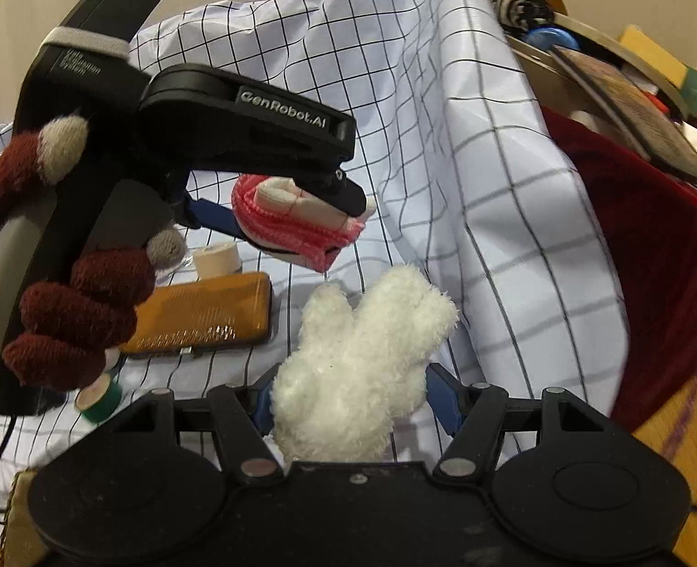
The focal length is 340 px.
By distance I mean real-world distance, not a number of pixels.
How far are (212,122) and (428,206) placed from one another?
24.0 cm

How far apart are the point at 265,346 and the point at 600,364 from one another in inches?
9.48

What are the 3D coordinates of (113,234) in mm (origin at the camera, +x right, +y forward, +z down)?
(-95, 113, -20)

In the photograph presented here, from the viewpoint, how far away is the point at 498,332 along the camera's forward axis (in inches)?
7.14

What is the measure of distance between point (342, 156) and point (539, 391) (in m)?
0.168

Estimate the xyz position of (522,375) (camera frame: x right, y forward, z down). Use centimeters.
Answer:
(10.1, 17.6, 5.3)

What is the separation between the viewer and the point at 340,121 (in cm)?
12.2

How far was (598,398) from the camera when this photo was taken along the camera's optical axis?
154 mm

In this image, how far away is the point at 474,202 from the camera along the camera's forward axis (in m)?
0.183

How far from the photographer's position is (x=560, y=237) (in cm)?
15.4

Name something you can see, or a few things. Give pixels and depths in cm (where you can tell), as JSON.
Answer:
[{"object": "flat orange case", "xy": [200, 315], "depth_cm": 28.1}, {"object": "beige tape roll", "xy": [216, 258], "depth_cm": 32.0}, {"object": "green tape roll", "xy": [100, 396], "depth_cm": 21.6}, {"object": "fluffy white plush toy", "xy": [356, 356], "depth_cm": 11.5}, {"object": "dark red knitted glove", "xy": [78, 315]}]

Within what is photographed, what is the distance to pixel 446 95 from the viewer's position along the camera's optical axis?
20.6cm

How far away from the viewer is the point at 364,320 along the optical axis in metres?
0.125

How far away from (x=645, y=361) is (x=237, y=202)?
0.843 ft

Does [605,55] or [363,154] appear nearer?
[605,55]

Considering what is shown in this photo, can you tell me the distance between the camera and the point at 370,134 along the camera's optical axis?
0.406 m

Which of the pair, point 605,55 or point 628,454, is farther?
point 605,55

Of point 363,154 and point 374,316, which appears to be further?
point 363,154
